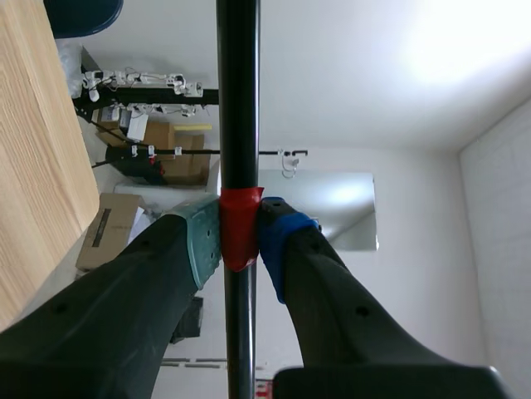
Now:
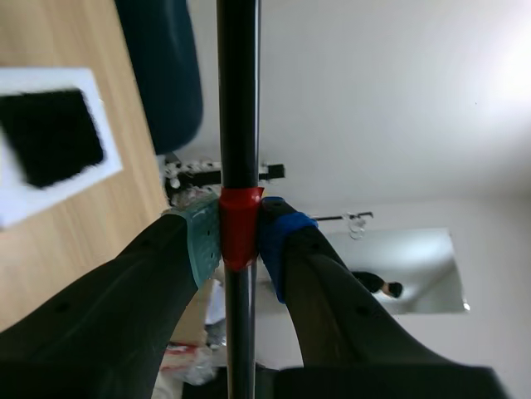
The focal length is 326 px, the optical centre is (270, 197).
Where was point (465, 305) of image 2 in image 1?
[377, 245]
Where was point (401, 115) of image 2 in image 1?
[348, 53]
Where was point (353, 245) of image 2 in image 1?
[285, 184]
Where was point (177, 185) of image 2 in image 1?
[96, 99]
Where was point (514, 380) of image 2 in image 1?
[403, 306]
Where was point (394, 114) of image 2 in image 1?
[342, 50]
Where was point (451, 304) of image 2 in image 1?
[365, 244]
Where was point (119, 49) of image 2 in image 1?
out of view
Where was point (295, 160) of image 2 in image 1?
hidden
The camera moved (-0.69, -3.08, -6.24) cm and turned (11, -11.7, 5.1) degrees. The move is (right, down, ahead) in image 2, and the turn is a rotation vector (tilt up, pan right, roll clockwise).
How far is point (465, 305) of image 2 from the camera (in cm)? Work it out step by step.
Same point in image 1: (377, 245)
Lens distortion: small
With the camera's turn undone = (377, 245) rotated by (-11, 11.7, -5.1) degrees = (473, 305)
Disparity in x = 473 - 465 = 8 px, too small to triangulate
Depth by eye ~ 228.0 cm
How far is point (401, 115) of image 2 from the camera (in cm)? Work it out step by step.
Same point in image 1: (348, 53)
Lens distortion: small
With the camera's turn undone = (348, 53) rotated by (-11, 11.7, -5.1) degrees = (404, 107)
Disparity in y = 107 - 115 = -8 px, too small to triangulate
Depth by eye ~ 174.8 cm
